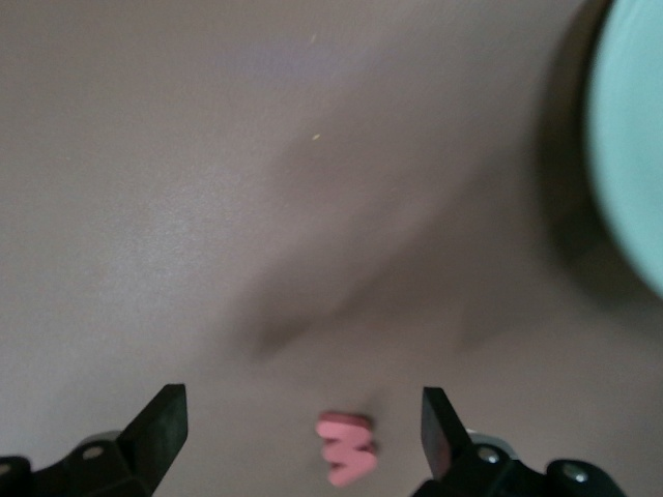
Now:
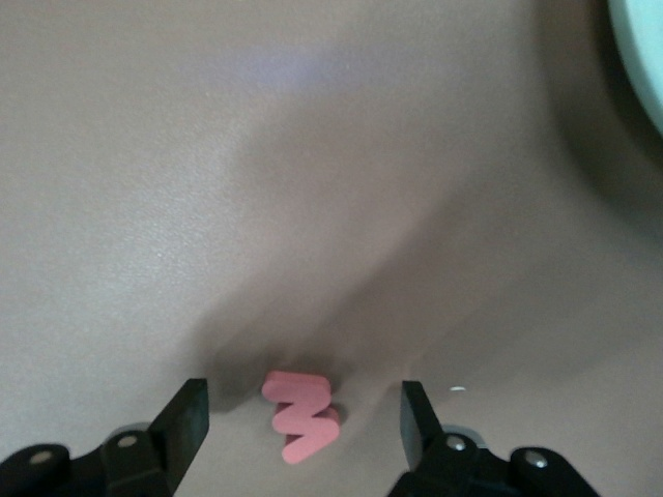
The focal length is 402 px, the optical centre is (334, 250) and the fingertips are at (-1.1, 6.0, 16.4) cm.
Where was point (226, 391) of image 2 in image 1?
[284, 428]
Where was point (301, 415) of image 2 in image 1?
[345, 449]
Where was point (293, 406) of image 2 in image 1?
[338, 441]
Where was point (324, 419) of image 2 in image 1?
[364, 452]
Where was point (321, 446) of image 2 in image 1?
[361, 474]
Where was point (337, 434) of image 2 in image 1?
[374, 464]
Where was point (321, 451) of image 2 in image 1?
[361, 478]
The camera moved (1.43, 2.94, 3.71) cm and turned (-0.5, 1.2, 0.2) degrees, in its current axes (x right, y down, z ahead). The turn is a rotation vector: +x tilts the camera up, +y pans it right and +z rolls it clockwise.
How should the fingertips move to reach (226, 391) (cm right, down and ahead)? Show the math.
In image 1: (284, 428)
Lens distortion: small
Without the rotation = (284, 428) rotated by (0.5, -1.2, -0.2) degrees = (276, 425)
Shift in x = 276 − 226 = 50 px
Pixels from centre = 276 − 334 = -58 px
Depth = (focal length × move right − pixels from centre × move ahead) ÷ shift = (402 × 1.43 − (-58) × 3.71) ÷ 50 = (574.86 − (-215.18)) ÷ 50 = 790.04 ÷ 50 = 15.8 cm
Right of the camera = (x − centre x) × depth ÷ focal length = (226 − 334) × 15.8 ÷ 402 = -4.2 cm
Down from the camera = (y − centre y) × depth ÷ focal length = (391 − 250) × 15.8 ÷ 402 = 5.5 cm
From the fingertips = (right, down, depth) − fingertips = (-4.2, 5.5, 15.8) − (-1.1, 6.0, 16.4) = (-3.1, -0.5, -0.6) cm
Would the fingertips close on that exact spot? maybe
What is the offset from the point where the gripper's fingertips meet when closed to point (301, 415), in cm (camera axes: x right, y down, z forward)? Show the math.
In image 1: (345, 449)
Lens distortion: small
Without the rotation = (345, 449) rotated by (0.5, -1.2, -0.2) degrees = (337, 445)
Shift in x = 337 − 301 = 36 px
Pixels from centre = 337 − 334 = 3 px
Depth = (focal length × move right − pixels from centre × move ahead) ÷ shift = (402 × 1.43 − 3 × 3.71) ÷ 36 = (574.86 − 11.13) ÷ 36 = 563.73 ÷ 36 = 15.7 cm
Right of the camera = (x − centre x) × depth ÷ focal length = (301 − 334) × 15.7 ÷ 402 = -1.3 cm
Down from the camera = (y − centre y) × depth ÷ focal length = (415 − 250) × 15.7 ÷ 402 = 6.4 cm
From the fingertips = (right, down, depth) − fingertips = (-1.3, 6.4, 15.7) − (-1.1, 6.0, 16.4) = (-0.2, 0.4, -0.7) cm
Would the fingertips close on that exact spot? yes
